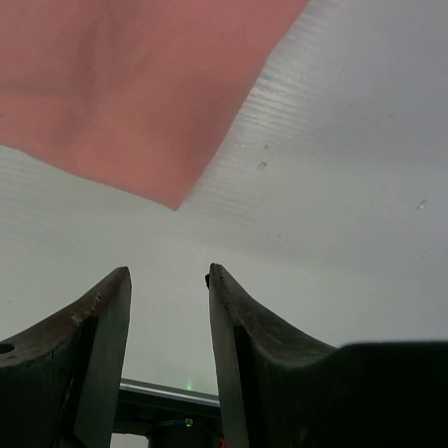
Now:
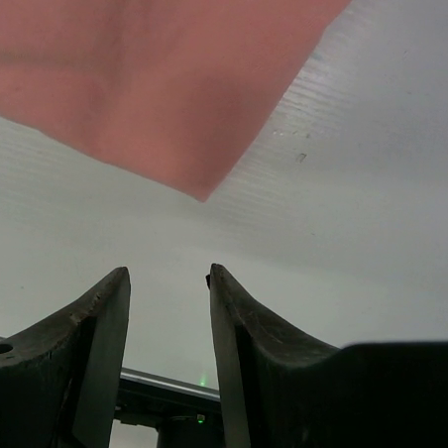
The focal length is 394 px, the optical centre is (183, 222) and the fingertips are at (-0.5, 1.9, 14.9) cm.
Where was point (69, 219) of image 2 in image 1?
[52, 233]
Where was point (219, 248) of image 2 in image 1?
[195, 253]
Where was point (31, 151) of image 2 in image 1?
[14, 170]
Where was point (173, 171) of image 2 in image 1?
[147, 182]
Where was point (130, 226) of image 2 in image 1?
[110, 237]
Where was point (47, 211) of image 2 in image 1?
[30, 227]
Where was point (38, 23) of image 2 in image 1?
[18, 56]
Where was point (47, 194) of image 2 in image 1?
[30, 210]
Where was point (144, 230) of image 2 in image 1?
[123, 240]
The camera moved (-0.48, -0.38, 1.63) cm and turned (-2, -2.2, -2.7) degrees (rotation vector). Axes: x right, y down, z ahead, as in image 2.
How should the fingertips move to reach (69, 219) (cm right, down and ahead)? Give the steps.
Match in image 1: (52, 233)
Lens distortion: small
Without the rotation = (52, 233) rotated by (2, 2.2, 2.7) degrees = (69, 213)
Shift in y = 213 - 219 = -6 px, too small to triangulate
Estimated depth ≈ 22.0 cm
Right of the camera = (x - centre x) · depth / focal length = (69 - 183) · 22.0 / 394 = -6.4 cm
Down from the camera = (y - centre y) · depth / focal length = (219 - 222) · 22.0 / 394 = -0.2 cm
Offset = (right, down, depth) - fingertips = (-6.4, -0.2, 22.0) - (-0.5, 1.9, 14.9) = (-5.9, -2.1, 7.1) cm
If I closed now, would that point be between the fingertips? no
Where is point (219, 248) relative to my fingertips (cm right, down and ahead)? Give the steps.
Match in image 1: (195, 253)
Lens distortion: small
Without the rotation = (195, 253) rotated by (2, 2.2, 2.7) degrees = (209, 240)
Shift in x = 209 - 219 = -10 px
Pixels from centre = 209 - 183 = 26 px
Depth = (focal length · move right - pixels from centre · move ahead) / shift = (394 · (-0.48) - 26 · 1.63) / (-10) = (-189.12 - 42.38) / (-10) = -231.5 / (-10) = 23.1 cm
Right of the camera = (x - centre x) · depth / focal length = (219 - 183) · 23.1 / 394 = 2.1 cm
Down from the camera = (y - centre y) · depth / focal length = (248 - 222) · 23.1 / 394 = 1.5 cm
Offset = (right, down, depth) - fingertips = (2.1, 1.5, 23.1) - (-0.5, 1.9, 14.9) = (2.6, -0.4, 8.2) cm
If I closed now, would that point be between the fingertips? no
